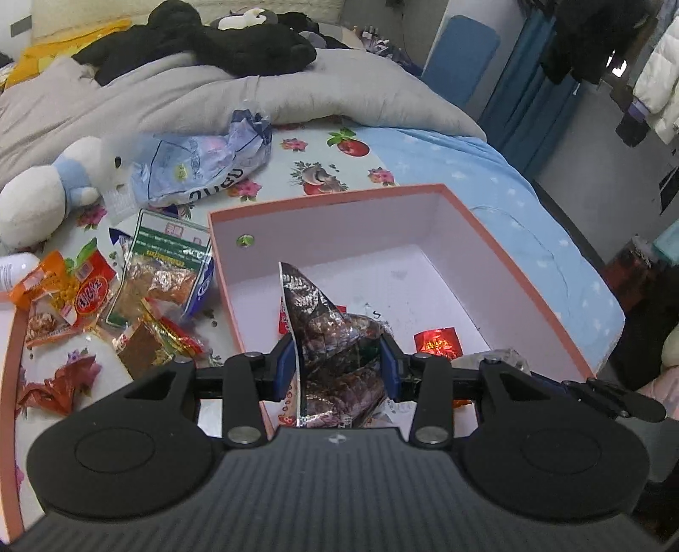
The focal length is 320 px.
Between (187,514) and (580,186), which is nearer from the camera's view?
(187,514)

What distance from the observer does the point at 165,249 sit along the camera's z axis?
1.086ft

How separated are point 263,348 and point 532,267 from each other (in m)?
0.49

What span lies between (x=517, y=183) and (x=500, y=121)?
63.47 inches

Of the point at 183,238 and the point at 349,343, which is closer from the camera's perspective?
the point at 349,343

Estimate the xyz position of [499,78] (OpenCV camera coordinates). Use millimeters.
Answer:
(1156, -1350, 1778)

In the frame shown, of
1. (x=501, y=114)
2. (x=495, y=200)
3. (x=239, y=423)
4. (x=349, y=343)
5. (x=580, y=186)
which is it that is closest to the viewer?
(x=239, y=423)

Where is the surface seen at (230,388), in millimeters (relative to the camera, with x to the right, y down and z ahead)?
(-30, 34, 79)

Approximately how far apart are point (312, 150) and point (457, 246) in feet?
1.13

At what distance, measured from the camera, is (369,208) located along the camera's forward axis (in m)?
0.38

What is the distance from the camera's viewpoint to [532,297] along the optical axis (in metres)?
0.31

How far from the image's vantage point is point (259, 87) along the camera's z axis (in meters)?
0.57

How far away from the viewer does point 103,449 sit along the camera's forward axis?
0.142 feet

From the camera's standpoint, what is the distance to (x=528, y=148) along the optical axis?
5.975 ft

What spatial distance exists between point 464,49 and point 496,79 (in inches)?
28.28

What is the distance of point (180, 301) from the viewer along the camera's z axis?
0.31 metres

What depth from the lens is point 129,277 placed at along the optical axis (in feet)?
1.01

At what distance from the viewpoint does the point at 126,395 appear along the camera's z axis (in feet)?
0.22

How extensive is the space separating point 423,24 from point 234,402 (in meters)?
2.06

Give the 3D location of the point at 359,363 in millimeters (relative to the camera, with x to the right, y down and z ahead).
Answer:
(9, 44, 139)

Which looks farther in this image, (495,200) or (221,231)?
(495,200)

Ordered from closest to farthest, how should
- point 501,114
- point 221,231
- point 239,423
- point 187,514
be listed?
point 187,514 → point 239,423 → point 221,231 → point 501,114

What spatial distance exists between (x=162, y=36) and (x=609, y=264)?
6.834ft
